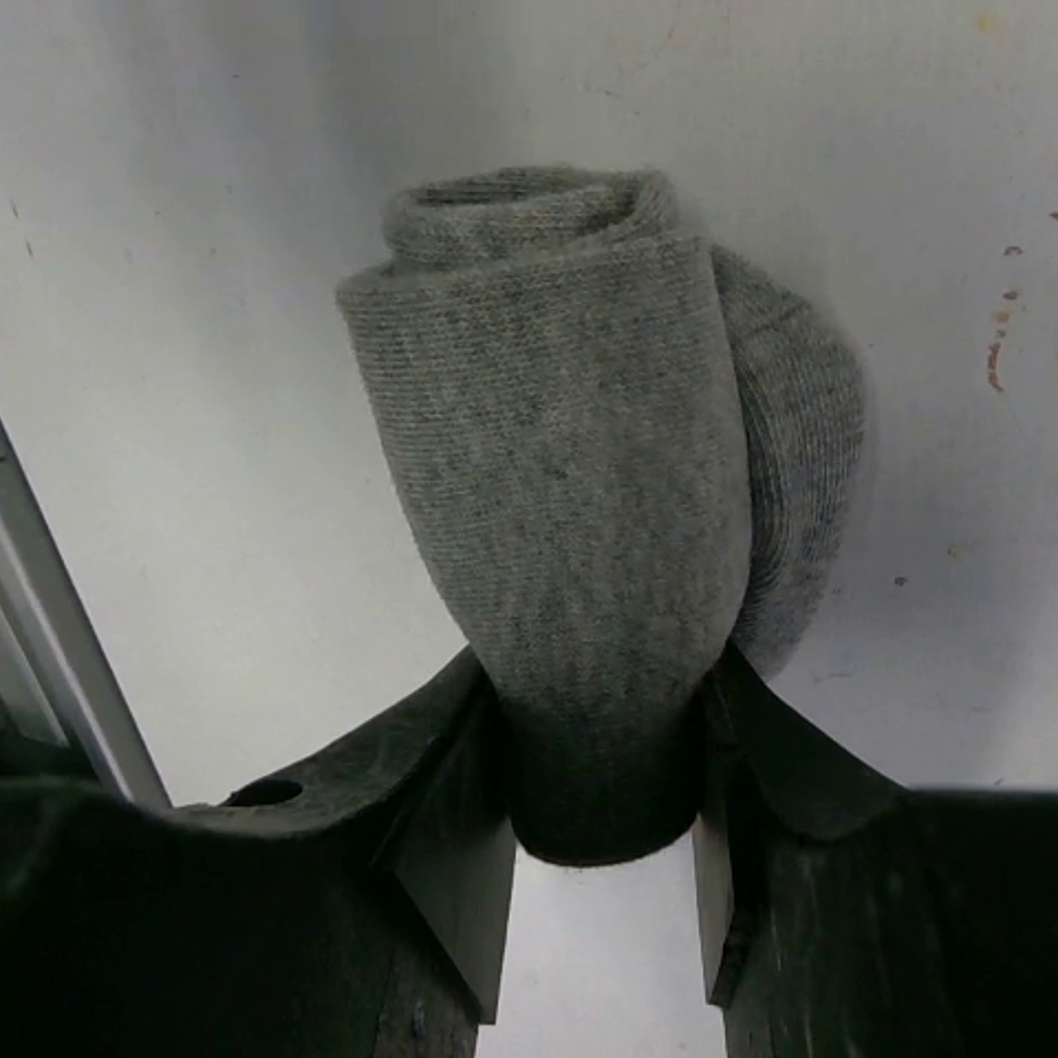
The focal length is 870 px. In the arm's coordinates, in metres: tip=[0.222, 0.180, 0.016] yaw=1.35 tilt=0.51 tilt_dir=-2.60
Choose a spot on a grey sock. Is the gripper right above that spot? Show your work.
Grey sock: at (541, 347)
Going straight down, the gripper lands at: (626, 606)
Error right in the picture ≈ 0.005 m, ignoring height (the point only appears left of the landing spot because of the viewpoint)
Error up in the picture ≈ 0.060 m
Picture right, in the arm's axes = (cos(yaw), sin(yaw)) = (cos(1.35), sin(1.35)) = (0.219, 0.976)
Picture up, in the arm's axes = (-sin(yaw), cos(yaw)) = (-0.976, 0.219)
Move = error right × picture right + error up × picture up = 0.005 × (0.219, 0.976) + 0.060 × (-0.976, 0.219) = (-0.057, 0.018) m
New position = tip + move = (0.222, 0.180) + (-0.057, 0.018) = (0.165, 0.198) m
Distance to move = √((-0.057)² + 0.018²) = 0.060 m
Lined up (within 0.02 m)? 0.060 ≥ 0.02, so no
